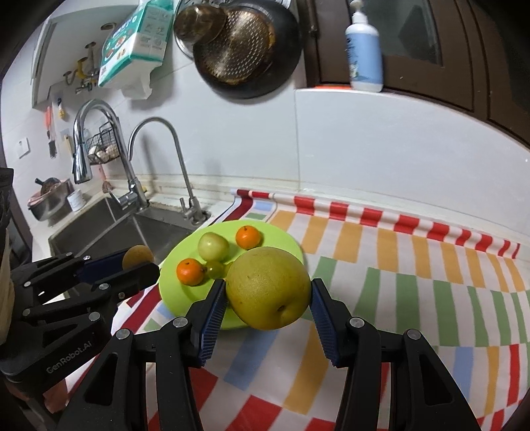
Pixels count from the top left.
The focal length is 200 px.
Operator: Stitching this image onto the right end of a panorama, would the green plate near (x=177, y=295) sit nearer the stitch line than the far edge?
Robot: yes
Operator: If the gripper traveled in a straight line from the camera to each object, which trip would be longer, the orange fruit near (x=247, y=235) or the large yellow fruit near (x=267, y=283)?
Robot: the orange fruit
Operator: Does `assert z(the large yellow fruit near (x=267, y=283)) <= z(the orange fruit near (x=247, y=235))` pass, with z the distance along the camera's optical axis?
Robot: yes
